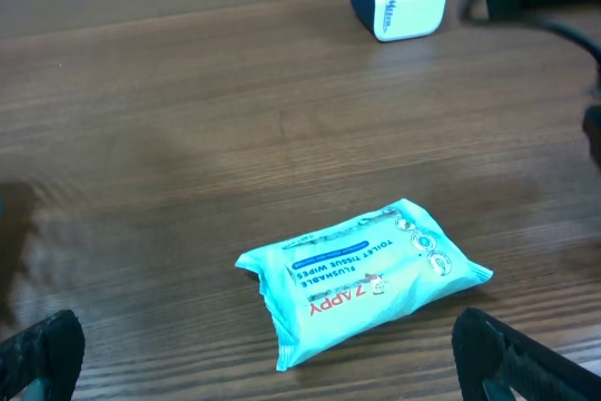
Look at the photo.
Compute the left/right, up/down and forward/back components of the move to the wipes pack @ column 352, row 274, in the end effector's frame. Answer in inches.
Right by 1.9 in / down by 2.2 in / forward by 3.8 in.
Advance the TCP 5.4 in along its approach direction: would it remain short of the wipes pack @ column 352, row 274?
No.
